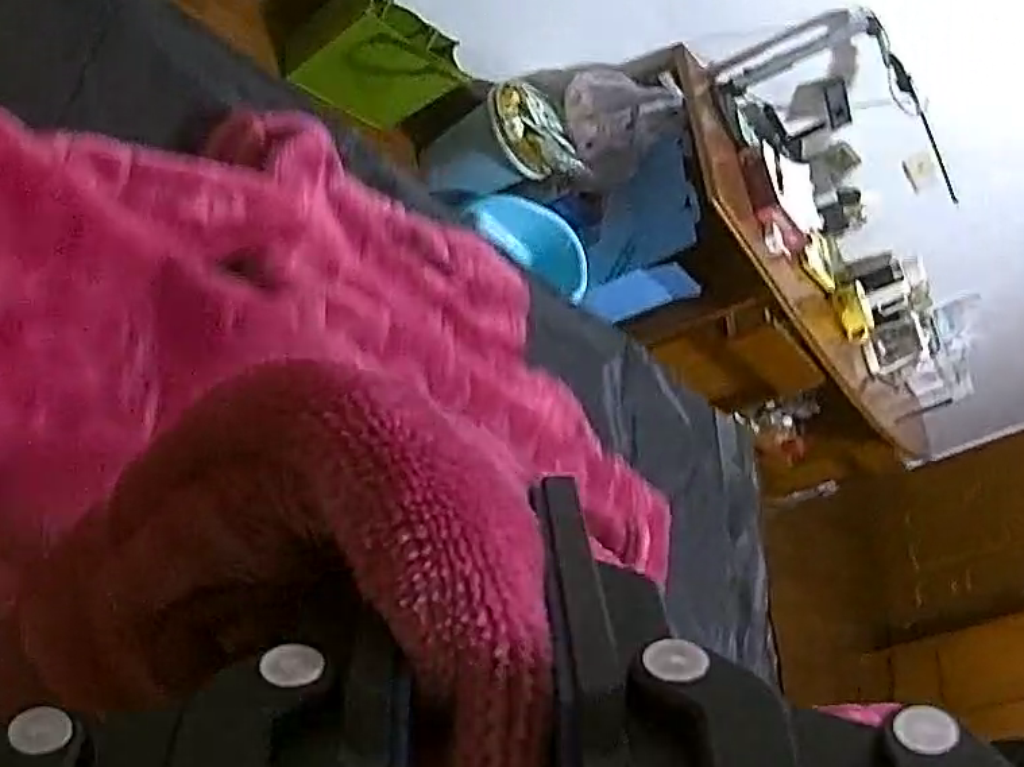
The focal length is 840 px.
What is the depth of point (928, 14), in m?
1.682
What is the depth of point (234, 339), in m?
0.318
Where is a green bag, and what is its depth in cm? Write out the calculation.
Position in the image: (370, 55)
Edge pixels: (310, 18), (432, 101)
Apparent size = √((432 - 310)² + (101 - 18)²) = 148 px
True size ≈ 31.1 cm
Distance from the camera = focal length × true size / apparent size = 840 × 31.1 / 148 = 176.5 cm
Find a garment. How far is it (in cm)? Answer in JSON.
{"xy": [153, 396], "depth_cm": 30.4}
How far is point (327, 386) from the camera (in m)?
0.100
